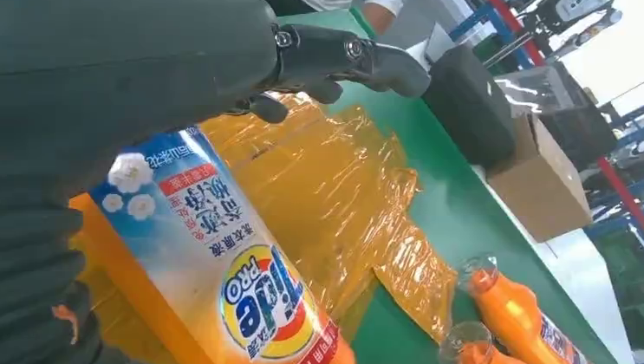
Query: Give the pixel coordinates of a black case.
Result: x=475, y=101
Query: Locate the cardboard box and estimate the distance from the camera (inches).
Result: x=536, y=180, 29 in
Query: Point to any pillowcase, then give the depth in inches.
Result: I don't see the pillowcase anywhere in the frame.
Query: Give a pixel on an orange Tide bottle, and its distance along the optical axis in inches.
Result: x=233, y=282, 8 in
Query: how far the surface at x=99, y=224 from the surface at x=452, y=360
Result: They're about 14 in apart.
